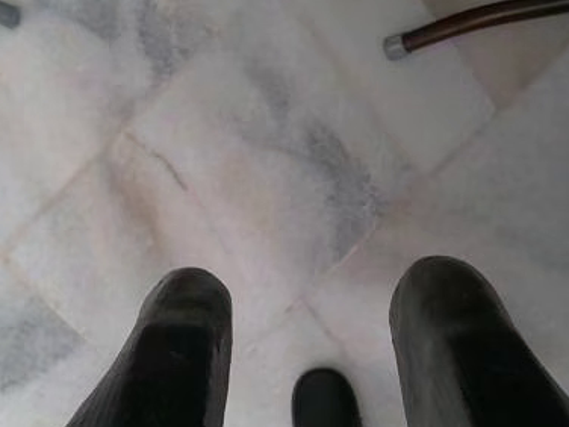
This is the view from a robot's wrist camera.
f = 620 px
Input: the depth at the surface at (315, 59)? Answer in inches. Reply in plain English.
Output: The distance from the camera to the surface at (315, 59) is 27.3 in.
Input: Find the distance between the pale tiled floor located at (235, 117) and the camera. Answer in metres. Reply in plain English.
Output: The estimated depth of the pale tiled floor located at (235, 117) from the camera is 0.688 m.
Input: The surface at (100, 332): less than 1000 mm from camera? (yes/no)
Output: Yes.
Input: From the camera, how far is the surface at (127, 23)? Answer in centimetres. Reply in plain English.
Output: The estimated depth of the surface at (127, 23) from the camera is 70.8 cm.
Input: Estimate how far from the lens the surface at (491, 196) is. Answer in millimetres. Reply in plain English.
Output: The surface at (491, 196) lies at roughly 668 mm from the camera.
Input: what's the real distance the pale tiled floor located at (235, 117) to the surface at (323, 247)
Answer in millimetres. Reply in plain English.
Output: The distance separating the pale tiled floor located at (235, 117) and the surface at (323, 247) is roughly 174 mm.
